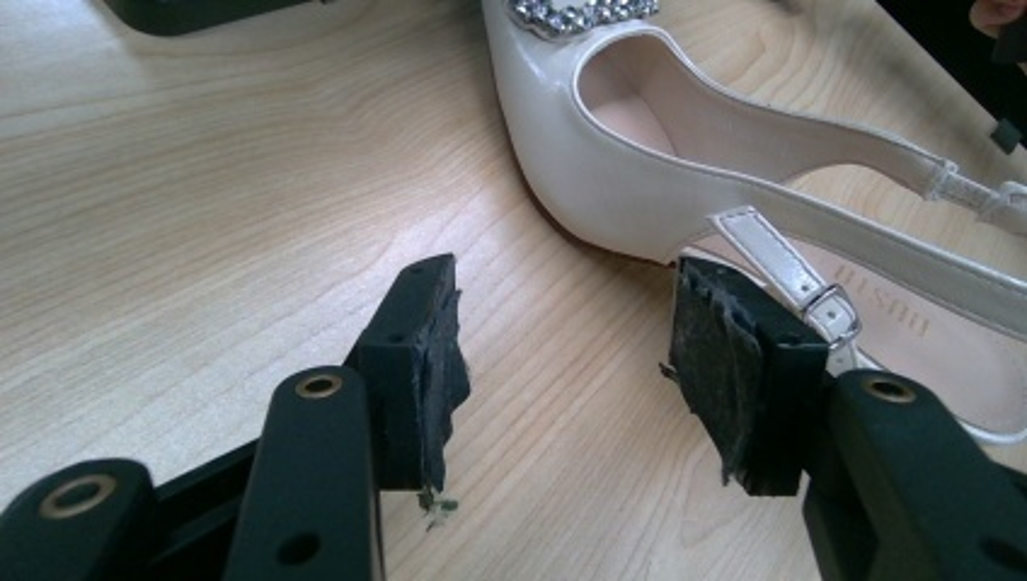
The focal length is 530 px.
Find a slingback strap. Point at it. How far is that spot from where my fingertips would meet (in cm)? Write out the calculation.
Where the fingertips would meet: at (560, 300), depth ~ 11.2 cm
Slingback strap: at (817, 301), depth ~ 12.0 cm
Ahead = object depth - fingertip depth = 12.0 - 11.2 = 0.8 cm
Right of the fingertips ~ 6.0 cm
Down from the fingertips ~ 0.0 cm
Total distance = sqrt(ahead**2 + right**2 + down**2) = sqrt(0.8**2 + 6.0**2 + 0.0**2) = 6.1 cm
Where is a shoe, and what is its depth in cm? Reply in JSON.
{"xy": [650, 151], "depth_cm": 15.4}
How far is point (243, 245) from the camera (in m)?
0.148
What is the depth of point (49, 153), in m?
0.139
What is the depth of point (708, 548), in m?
0.164
